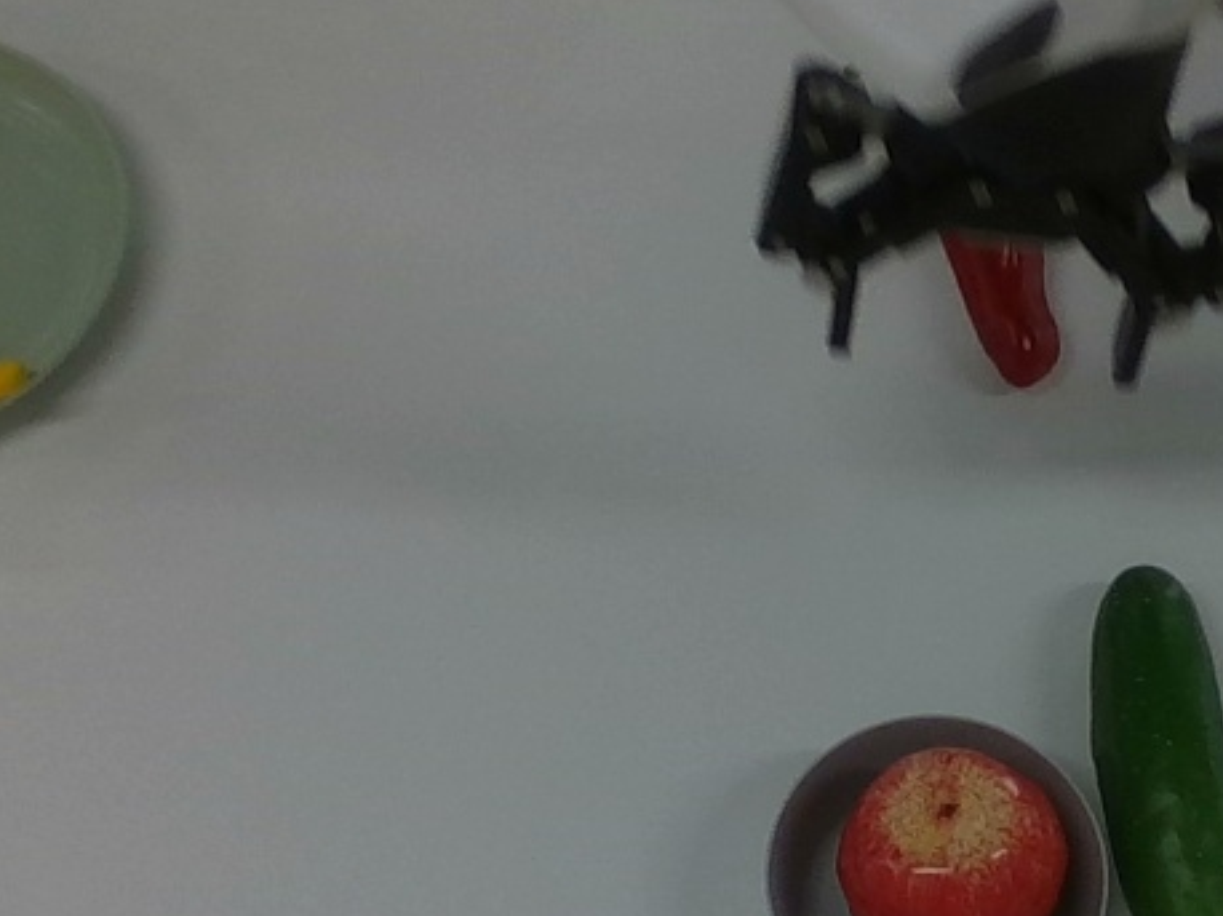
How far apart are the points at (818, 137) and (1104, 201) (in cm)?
8.6
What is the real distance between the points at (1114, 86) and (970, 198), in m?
0.071
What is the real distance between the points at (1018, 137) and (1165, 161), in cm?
6.3
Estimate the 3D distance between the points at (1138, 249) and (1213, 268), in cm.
2.4
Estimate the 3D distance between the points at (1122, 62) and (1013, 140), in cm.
3.9
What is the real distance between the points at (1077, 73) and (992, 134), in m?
0.034
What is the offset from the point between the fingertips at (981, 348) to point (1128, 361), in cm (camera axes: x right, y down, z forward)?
4.6, 0.6, -1.5
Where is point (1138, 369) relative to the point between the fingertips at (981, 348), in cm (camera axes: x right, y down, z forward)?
5.0, 0.7, -0.6
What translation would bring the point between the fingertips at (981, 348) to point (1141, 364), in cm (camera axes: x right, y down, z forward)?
5.1, 0.6, -0.7
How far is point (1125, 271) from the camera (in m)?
0.711
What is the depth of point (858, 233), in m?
0.711
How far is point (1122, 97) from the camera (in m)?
0.632
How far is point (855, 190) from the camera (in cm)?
72.3
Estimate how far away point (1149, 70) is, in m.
0.632
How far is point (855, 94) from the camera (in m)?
0.683
